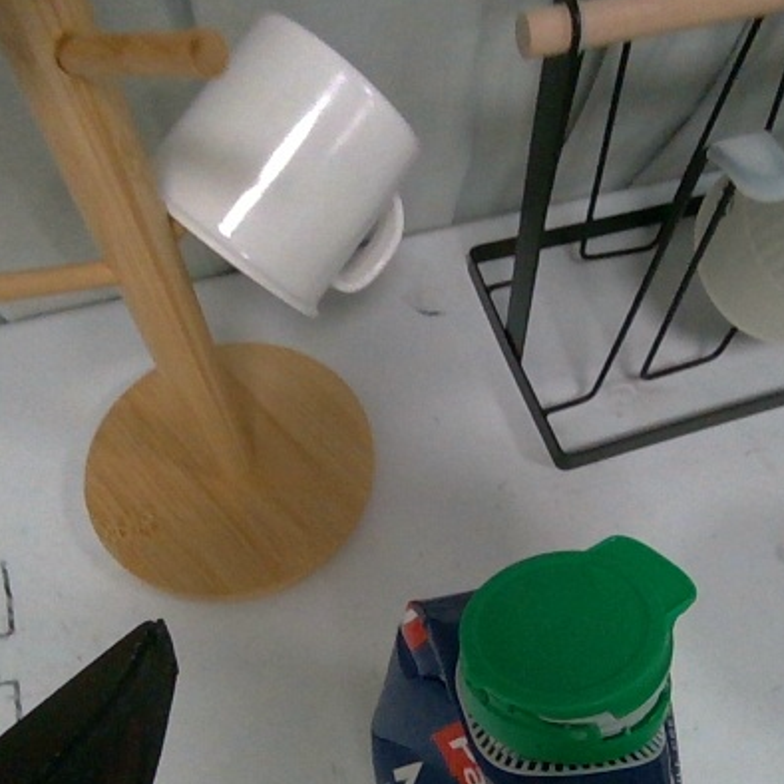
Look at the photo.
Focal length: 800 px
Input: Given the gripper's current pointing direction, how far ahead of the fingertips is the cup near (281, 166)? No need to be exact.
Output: 16 cm.
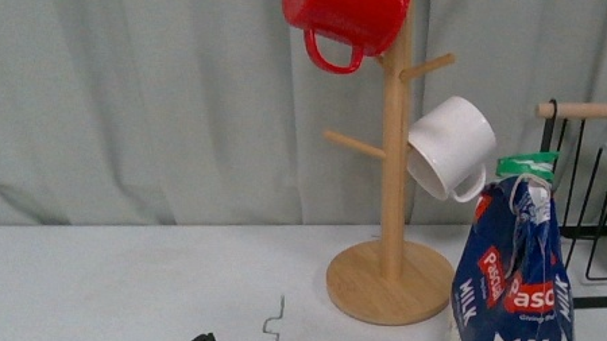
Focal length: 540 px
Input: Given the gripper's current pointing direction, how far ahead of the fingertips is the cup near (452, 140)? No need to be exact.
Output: 35 cm.
